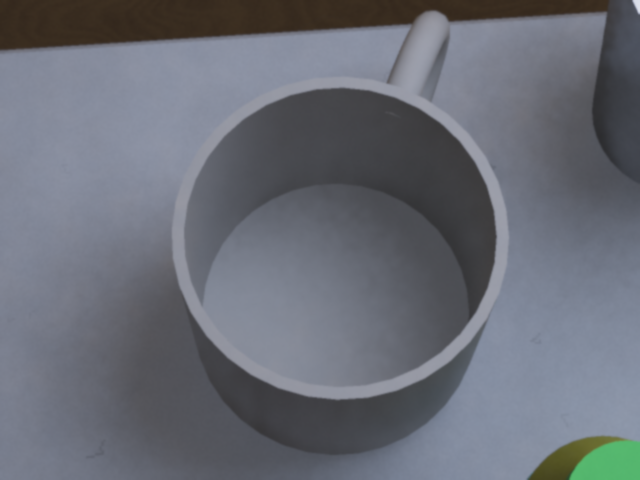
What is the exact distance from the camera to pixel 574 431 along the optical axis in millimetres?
493

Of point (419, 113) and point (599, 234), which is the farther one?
point (599, 234)

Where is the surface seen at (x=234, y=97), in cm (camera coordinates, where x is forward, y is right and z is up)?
(52.2, -2.6, 4.4)

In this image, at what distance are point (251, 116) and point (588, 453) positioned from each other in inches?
4.71

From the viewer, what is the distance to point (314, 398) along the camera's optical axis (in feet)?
1.360

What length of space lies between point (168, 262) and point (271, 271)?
0.031 m

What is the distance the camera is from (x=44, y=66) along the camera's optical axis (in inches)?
20.66

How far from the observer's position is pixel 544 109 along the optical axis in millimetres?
521

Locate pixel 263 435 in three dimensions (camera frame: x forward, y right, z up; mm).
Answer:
(492, -16, -56)

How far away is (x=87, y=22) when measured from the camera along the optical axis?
85.1cm

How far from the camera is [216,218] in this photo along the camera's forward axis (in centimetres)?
47.7

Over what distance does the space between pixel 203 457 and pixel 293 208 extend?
0.078 m

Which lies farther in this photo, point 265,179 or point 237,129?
point 265,179

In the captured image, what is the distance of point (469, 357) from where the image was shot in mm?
454

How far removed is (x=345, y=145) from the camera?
0.477m

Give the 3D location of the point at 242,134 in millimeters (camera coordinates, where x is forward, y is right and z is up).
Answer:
(442, -20, 27)

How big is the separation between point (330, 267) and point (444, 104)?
0.064 meters

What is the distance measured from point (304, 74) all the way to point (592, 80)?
0.089m

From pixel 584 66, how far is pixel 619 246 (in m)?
0.058

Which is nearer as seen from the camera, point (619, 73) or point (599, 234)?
point (619, 73)

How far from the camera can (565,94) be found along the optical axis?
1.716 feet
